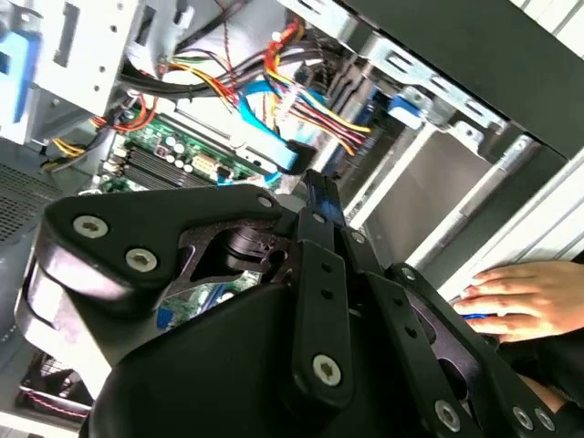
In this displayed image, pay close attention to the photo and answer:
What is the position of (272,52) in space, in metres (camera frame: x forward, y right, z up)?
(0.192, -0.010, 0.088)

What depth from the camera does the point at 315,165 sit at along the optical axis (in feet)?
0.718

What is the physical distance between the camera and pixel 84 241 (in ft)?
0.220

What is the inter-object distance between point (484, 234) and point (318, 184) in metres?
0.116

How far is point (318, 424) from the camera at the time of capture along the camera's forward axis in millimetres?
62

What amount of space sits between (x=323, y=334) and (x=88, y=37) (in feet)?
0.574

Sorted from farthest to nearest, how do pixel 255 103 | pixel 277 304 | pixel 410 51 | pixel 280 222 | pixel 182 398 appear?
1. pixel 255 103
2. pixel 410 51
3. pixel 280 222
4. pixel 277 304
5. pixel 182 398

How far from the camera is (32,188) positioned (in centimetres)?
31.7

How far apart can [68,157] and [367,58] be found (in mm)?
292

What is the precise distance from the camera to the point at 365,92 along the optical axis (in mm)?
205

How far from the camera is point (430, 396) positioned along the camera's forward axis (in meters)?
0.069

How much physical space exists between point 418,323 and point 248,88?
0.141 m

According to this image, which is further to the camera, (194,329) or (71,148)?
(71,148)

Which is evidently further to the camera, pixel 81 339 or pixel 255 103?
pixel 255 103

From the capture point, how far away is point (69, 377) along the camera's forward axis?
1.128 ft

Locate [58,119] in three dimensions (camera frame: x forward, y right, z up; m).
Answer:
(0.220, -0.143, 0.060)

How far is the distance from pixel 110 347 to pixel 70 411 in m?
0.339

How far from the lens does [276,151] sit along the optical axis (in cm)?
15.4

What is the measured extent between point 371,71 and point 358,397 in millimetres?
192

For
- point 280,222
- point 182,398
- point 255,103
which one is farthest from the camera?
point 255,103

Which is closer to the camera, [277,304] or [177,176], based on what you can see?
[277,304]

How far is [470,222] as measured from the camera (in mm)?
205

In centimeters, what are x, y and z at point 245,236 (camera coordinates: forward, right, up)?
(11.2, -1.4, -0.6)
